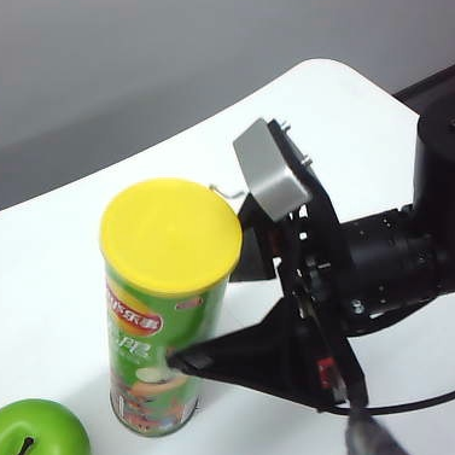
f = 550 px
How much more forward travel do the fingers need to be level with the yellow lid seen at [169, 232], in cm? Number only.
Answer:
16.2
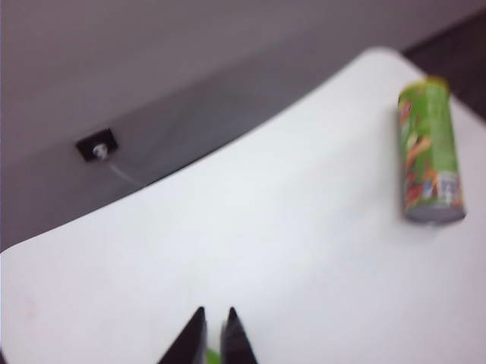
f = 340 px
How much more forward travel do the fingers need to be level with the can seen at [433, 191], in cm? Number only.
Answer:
29.9
